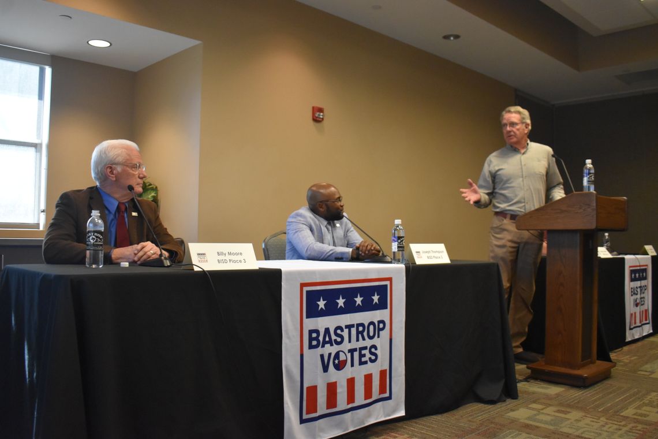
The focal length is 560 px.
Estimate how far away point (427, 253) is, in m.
2.48
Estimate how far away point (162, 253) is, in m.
1.85
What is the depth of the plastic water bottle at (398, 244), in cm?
247.3
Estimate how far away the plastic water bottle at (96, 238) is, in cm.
185.2
